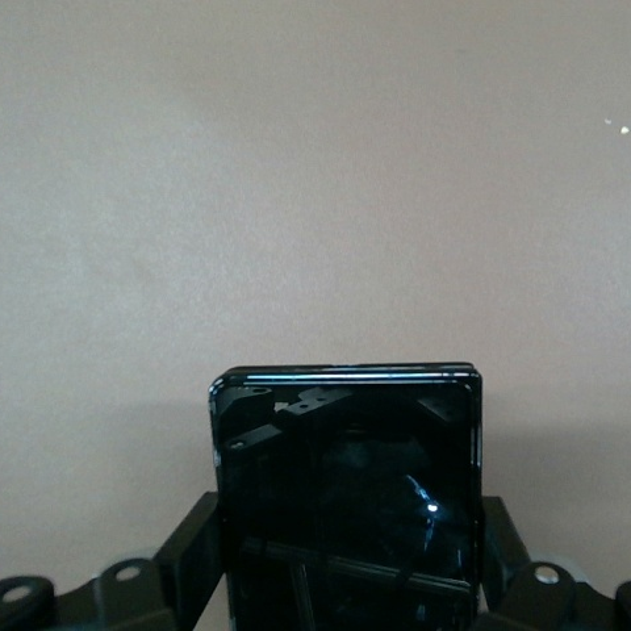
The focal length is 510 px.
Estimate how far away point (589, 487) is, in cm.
21.4
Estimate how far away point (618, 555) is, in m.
0.214
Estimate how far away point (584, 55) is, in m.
0.228
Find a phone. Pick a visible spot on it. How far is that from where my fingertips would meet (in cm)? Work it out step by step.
Where the fingertips would meet: pixel (353, 513), depth ≈ 16.4 cm
Phone: pixel (347, 466), depth ≈ 13.3 cm
Ahead = object depth - fingertip depth = 13.3 - 16.4 = -3.1 cm
Right of the fingertips ≈ 0.1 cm
Down from the fingertips ≈ -2.5 cm
Straight-line distance = √(ahead² + right² + down²) = √((-3.1)² + 0.1² + (-2.5)²) = 4.0 cm
